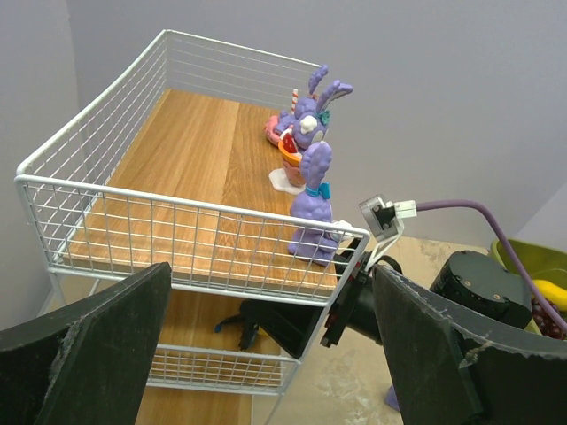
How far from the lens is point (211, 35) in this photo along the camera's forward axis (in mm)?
625

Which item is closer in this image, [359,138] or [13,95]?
[13,95]

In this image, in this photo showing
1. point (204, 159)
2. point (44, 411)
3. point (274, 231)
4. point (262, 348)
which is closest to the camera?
point (44, 411)

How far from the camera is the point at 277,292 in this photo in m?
0.26

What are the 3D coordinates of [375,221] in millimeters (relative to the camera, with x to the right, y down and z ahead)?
(80, 6, 322)

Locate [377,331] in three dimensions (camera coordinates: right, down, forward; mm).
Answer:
(83, 109, 322)

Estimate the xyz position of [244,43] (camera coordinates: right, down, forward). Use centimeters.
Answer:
(-8.2, -31.8, 63.7)

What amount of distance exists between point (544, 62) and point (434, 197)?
0.37m

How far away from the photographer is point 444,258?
987 millimetres

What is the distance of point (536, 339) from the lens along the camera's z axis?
7.1 cm

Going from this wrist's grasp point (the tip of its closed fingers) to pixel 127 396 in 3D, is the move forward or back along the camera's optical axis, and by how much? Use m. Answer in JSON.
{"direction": "back", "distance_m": 0.041}

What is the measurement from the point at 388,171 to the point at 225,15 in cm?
50.1

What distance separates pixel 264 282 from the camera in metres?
0.26

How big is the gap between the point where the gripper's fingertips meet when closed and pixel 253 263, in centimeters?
10.8

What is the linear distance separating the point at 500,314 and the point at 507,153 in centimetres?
73.1

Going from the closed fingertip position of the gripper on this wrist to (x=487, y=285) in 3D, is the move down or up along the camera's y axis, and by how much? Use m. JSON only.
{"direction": "down", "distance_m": 0.030}

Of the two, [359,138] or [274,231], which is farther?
[359,138]

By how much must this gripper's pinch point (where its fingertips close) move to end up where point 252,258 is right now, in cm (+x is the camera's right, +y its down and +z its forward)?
(-1.9, 0.7, 10.7)

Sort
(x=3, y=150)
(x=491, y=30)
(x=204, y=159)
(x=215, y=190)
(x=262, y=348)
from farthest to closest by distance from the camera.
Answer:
(x=491, y=30)
(x=3, y=150)
(x=262, y=348)
(x=204, y=159)
(x=215, y=190)

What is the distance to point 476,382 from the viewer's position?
0.07m

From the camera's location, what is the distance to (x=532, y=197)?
947 millimetres

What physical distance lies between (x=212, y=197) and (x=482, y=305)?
0.23 meters

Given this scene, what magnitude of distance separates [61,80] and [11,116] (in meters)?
0.15

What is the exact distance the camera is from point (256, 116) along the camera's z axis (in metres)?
0.43

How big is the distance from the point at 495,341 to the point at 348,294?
25.3cm

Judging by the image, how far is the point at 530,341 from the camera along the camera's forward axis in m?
0.07
